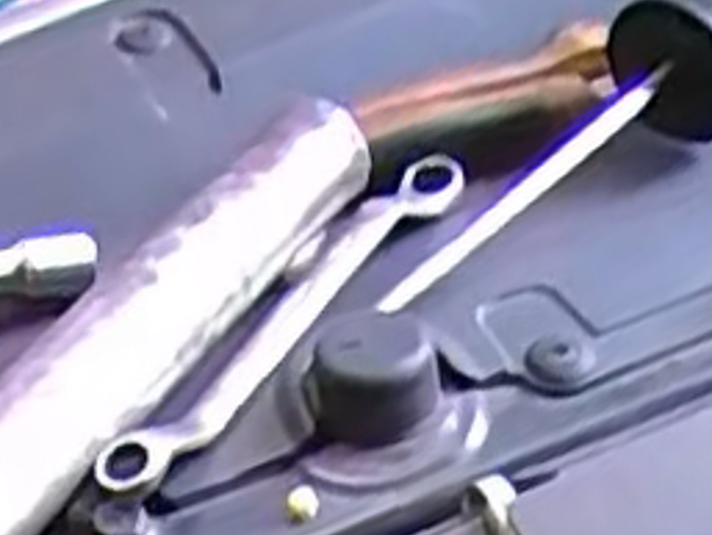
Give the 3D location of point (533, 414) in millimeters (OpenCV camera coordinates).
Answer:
(43, 36, 406)

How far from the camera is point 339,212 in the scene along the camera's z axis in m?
0.453

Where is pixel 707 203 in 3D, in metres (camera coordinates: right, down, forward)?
(0.097, -0.017, 0.463)

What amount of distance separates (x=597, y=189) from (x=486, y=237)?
0.044 meters

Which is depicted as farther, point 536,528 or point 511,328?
point 511,328

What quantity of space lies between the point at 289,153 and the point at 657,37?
119mm

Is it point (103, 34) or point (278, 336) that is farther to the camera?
point (103, 34)

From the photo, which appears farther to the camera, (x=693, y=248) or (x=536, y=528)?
(x=693, y=248)

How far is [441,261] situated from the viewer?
43.7 cm

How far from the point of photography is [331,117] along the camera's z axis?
1.464 ft

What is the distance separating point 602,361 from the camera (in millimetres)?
415

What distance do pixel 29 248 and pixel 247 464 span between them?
0.095m

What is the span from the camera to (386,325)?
0.413m

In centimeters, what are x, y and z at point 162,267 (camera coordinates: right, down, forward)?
(-4.7, 0.0, 40.3)

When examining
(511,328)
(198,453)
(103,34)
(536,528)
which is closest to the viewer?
(536,528)

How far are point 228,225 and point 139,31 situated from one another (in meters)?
0.114

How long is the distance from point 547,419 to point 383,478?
43mm

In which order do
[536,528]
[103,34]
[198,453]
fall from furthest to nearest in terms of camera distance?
[103,34], [198,453], [536,528]

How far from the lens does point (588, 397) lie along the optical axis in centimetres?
41.0

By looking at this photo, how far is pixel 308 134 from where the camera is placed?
443 mm

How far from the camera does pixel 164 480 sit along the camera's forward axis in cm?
38.4

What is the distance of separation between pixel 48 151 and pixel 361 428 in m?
0.120

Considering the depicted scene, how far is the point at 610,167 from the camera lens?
472 millimetres
